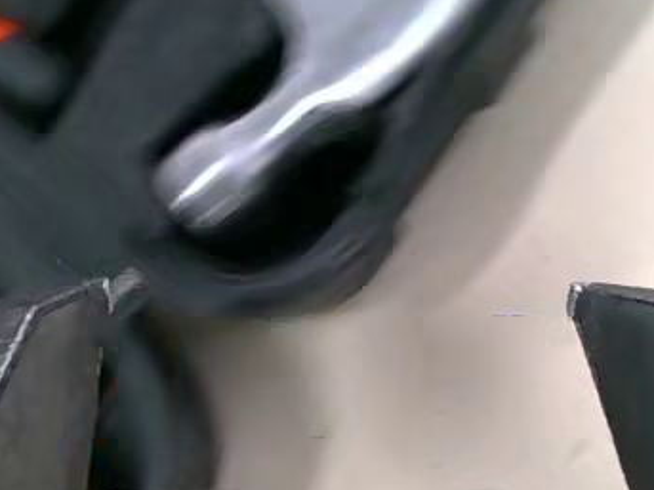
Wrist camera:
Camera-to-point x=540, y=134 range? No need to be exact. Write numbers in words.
Six inches.

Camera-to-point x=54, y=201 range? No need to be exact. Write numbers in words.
Six inches.

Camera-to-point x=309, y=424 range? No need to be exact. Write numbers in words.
Six inches.

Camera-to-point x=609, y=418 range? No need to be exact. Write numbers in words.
Four inches.

